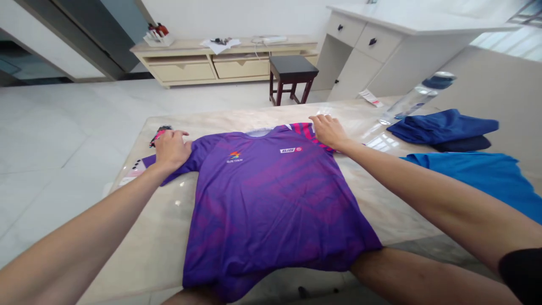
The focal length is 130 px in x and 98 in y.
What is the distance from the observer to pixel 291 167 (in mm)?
429

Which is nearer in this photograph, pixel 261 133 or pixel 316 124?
pixel 316 124

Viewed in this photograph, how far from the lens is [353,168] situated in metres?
0.438

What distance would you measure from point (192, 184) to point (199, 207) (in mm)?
87

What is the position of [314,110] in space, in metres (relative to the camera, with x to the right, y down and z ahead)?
(0.225, -0.280, 0.646)

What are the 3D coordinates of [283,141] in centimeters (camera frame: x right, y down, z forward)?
(5.5, -5.6, 49.1)

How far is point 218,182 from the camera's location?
0.395 m

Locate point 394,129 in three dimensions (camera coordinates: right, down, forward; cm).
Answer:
(51.4, -12.9, 53.6)

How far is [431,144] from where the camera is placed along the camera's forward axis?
1.482 ft

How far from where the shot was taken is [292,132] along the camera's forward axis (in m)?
0.507

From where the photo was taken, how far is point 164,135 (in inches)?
14.92

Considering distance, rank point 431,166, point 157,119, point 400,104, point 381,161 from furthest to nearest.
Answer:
point 157,119 > point 400,104 > point 431,166 > point 381,161

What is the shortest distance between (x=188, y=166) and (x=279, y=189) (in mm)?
297

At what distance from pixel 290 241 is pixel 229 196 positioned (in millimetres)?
204

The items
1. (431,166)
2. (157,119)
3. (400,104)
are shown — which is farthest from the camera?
(157,119)

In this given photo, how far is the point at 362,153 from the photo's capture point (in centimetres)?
30.7

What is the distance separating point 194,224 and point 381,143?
2.454ft

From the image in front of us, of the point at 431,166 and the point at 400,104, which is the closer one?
the point at 431,166

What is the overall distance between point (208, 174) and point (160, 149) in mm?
154

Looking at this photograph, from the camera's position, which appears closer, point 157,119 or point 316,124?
point 316,124

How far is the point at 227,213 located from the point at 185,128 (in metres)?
0.466

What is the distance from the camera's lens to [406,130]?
0.511 m

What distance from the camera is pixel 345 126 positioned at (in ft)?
2.035
